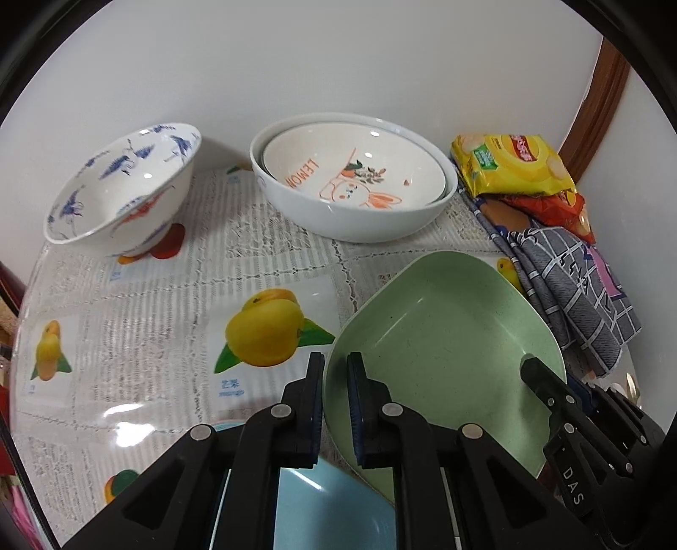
What's the depth of the green plate seen at (444, 339) in this frame? Roughly is fine.
148mm
how much further is the spot at (375, 251) than the spot at (340, 348) from the cam
Roughly is fine.
115mm
Estimate how far from the lens the blue-patterned bowl seen at (123, 182) is. Roughly is fine.
209mm
The spot at (340, 348) and the blue-patterned bowl seen at (123, 182): distance? Roughly is fine.
310mm
Between the green plate seen at (444, 339) and the spot at (392, 263), what's the distance? Roughly is fine.
97mm
depth of the spot at (175, 320)
Roughly is fine.
177mm
I'm wondering how far the spot at (375, 251) is from the spot at (425, 154). Roughly is fine.
132mm
I need to know which of the spot at (231, 366) and the spot at (526, 450) is farther from the camera.
the spot at (231, 366)
